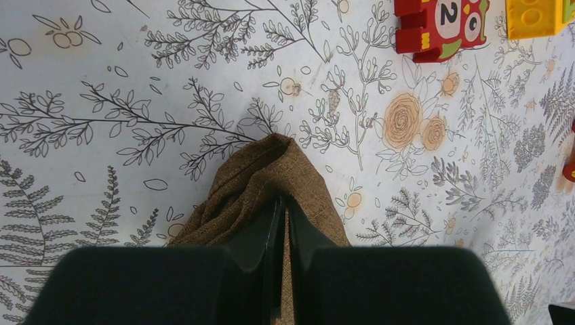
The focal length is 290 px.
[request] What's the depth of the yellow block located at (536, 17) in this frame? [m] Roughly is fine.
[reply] about 0.22 meters
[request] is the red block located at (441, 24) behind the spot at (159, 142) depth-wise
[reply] yes
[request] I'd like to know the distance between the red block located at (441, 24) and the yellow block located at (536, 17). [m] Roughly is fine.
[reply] about 0.11 meters
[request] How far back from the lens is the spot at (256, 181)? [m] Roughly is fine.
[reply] about 0.13 meters
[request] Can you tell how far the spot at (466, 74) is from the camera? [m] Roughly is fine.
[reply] about 0.23 meters
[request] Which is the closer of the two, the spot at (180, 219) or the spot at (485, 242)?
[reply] the spot at (180, 219)
